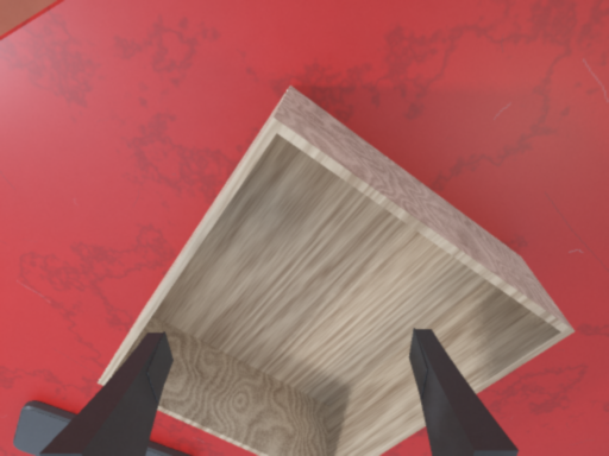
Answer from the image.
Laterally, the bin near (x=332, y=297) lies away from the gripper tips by 2.2 cm to the right.
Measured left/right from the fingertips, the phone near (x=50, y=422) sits 20.3 cm to the left.
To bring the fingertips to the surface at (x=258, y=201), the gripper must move 1.9 cm to the left, 2.1 cm up and 7.9 cm forward.
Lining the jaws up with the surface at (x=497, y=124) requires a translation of 9.5 cm to the right and 6.4 cm up.
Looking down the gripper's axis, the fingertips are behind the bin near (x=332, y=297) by 7.7 cm.
